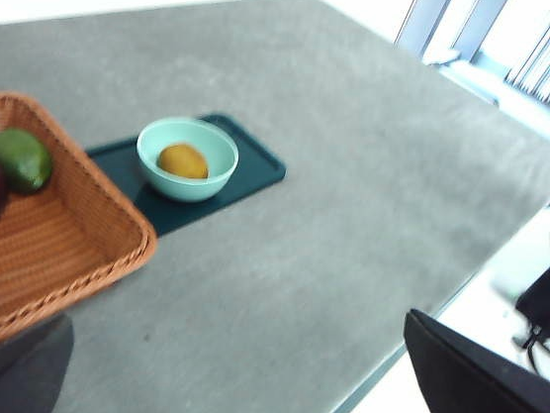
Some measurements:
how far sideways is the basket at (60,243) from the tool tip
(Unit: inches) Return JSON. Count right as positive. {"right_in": -7.3}
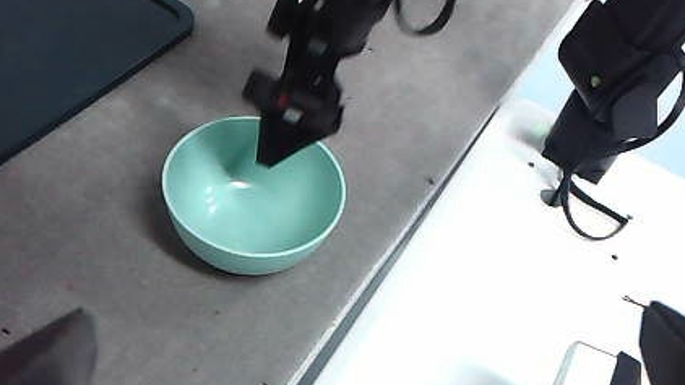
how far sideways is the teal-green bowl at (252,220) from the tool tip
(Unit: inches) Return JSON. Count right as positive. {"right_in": -3.4}
